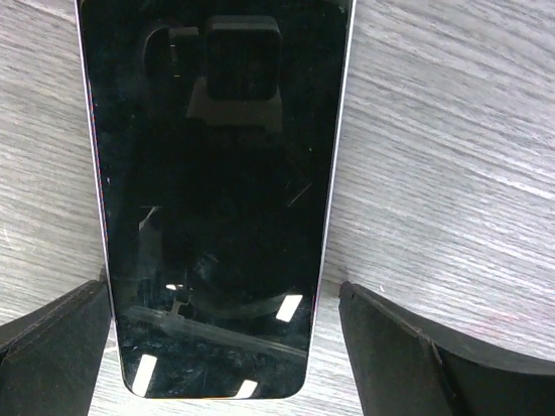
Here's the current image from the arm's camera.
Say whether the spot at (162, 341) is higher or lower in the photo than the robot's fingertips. lower
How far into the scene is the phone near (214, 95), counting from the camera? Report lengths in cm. 11.7
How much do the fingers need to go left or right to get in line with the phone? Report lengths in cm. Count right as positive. -0.2
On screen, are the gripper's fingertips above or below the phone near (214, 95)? below
